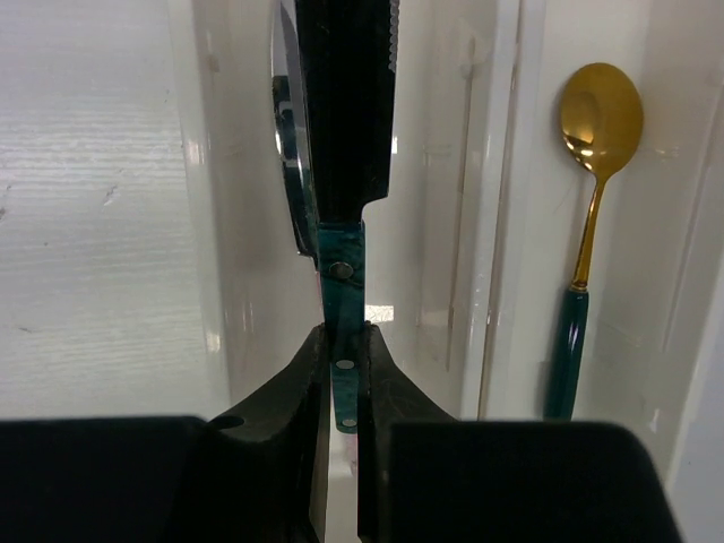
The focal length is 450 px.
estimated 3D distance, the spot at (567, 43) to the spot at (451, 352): 139mm
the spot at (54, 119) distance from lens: 169mm
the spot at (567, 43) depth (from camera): 188mm
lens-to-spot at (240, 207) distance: 184mm
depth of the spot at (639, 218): 204mm
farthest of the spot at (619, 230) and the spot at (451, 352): The spot at (619, 230)
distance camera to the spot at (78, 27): 161mm
